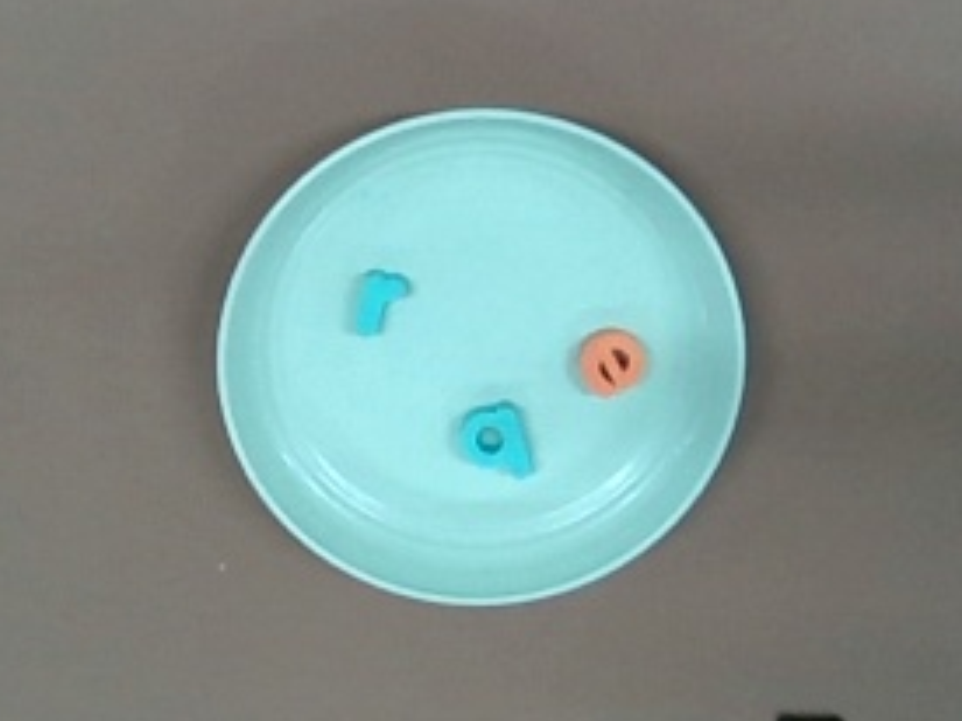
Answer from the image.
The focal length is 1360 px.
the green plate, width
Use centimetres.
20.0 centimetres

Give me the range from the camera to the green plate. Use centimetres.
51.3 centimetres

